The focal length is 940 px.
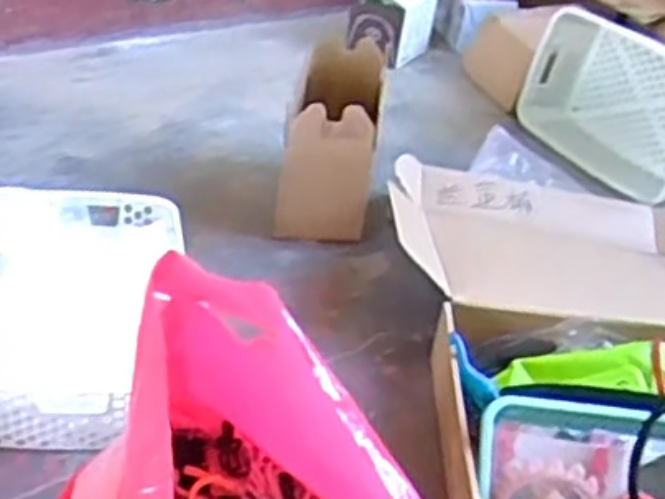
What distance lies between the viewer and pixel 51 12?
4.859ft

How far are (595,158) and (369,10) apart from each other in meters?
0.46

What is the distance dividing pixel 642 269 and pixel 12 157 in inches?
33.19

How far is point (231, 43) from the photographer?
5.420ft

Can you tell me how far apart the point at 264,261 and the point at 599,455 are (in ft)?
1.61

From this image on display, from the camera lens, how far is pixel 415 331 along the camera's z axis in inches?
41.87

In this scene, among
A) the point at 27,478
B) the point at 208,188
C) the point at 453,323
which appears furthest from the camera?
the point at 208,188

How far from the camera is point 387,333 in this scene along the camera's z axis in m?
1.07

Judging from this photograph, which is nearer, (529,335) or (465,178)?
(529,335)

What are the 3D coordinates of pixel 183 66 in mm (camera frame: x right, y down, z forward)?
(-243, -298, 1526)

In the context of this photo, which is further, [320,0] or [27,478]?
[320,0]

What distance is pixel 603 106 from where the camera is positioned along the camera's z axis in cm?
153.4

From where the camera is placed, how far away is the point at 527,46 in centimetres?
152.8

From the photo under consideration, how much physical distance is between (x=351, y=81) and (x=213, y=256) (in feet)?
0.95

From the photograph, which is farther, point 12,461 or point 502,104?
point 502,104

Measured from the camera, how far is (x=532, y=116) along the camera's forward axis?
1.54 m

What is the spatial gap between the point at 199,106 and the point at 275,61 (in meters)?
0.27

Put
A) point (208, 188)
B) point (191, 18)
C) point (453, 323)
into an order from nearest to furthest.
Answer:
point (453, 323) < point (208, 188) < point (191, 18)

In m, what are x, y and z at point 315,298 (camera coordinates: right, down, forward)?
(-0.021, 0.060, 1.138)

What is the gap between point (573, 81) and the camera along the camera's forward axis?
1.56 metres

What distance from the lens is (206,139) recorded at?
134.4 centimetres

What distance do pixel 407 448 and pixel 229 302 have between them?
0.44 meters

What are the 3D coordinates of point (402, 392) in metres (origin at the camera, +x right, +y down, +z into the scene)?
(0.073, 0.150, 0.987)
